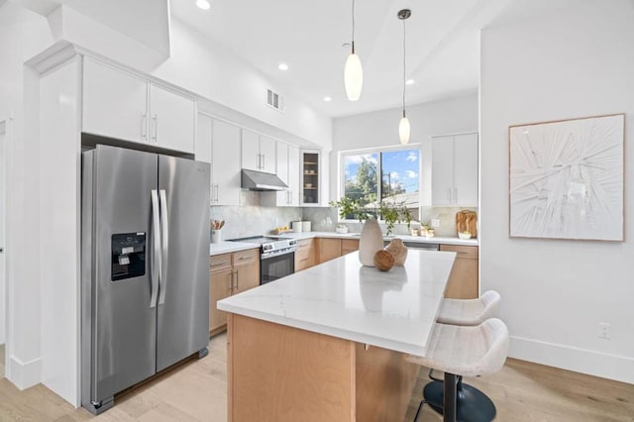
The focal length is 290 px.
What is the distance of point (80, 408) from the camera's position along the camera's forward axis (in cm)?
199

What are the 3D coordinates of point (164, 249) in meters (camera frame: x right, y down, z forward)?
(-1.20, 0.30, 2.29)

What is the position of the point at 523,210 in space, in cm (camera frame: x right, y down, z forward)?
(192, 0, 271)

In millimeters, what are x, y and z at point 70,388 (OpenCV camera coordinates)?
(-1715, 1239, 2027)

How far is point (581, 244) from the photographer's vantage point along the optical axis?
2.51 metres

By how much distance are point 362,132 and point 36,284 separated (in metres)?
4.64

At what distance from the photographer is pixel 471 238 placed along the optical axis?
4.13m

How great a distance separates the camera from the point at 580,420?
1.91 metres

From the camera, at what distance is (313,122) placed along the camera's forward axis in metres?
4.82

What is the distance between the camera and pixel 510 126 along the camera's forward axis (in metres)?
2.78

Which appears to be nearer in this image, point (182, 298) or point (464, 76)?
point (182, 298)

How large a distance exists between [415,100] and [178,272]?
13.3 ft

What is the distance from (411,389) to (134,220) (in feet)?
7.88

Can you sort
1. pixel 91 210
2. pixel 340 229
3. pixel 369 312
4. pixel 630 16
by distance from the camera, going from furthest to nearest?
pixel 340 229 > pixel 630 16 > pixel 91 210 > pixel 369 312

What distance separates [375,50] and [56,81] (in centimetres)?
281

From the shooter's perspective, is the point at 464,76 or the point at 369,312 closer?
the point at 369,312

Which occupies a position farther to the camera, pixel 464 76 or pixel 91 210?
pixel 464 76

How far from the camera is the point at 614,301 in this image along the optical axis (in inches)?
94.9

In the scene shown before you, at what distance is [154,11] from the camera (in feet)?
7.32

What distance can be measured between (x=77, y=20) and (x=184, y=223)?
1551mm

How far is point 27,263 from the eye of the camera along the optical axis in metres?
2.24

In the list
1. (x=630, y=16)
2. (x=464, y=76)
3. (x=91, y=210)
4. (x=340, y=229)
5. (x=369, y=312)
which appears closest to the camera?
(x=369, y=312)

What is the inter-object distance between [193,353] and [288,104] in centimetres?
327
